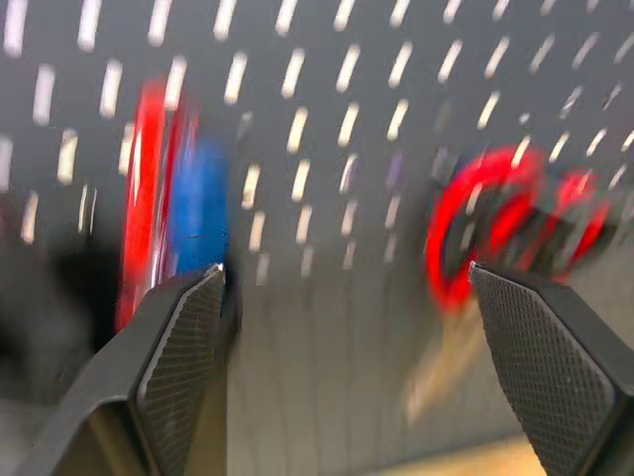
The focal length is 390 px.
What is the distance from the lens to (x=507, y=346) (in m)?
0.089

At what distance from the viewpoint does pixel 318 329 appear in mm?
187

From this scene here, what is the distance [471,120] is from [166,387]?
0.142m

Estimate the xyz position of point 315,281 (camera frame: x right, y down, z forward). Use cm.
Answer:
(-0.1, 1.8, 17.1)

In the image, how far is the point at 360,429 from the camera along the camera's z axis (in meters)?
0.241

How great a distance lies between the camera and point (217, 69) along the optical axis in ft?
0.424

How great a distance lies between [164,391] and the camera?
0.215ft

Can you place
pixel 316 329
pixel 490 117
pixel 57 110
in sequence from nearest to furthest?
pixel 57 110 < pixel 490 117 < pixel 316 329

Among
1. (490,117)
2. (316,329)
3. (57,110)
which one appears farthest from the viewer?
(316,329)

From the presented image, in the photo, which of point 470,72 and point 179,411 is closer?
point 179,411

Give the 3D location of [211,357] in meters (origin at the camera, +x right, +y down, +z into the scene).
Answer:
(-0.025, 0.028, 0.094)

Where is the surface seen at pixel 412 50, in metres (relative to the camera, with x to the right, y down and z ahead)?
(0.034, -0.068, 0.139)

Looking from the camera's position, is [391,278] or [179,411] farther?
[391,278]

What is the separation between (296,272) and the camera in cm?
16.7

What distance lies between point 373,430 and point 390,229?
0.148m

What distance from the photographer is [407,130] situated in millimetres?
150

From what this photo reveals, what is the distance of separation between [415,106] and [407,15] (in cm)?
3.1

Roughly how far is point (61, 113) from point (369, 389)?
19.4cm

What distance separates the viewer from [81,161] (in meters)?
0.131

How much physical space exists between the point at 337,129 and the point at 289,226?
0.042 m

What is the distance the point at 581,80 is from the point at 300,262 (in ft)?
0.448

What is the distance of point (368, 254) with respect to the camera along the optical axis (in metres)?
0.169

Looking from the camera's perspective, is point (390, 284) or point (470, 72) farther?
point (390, 284)
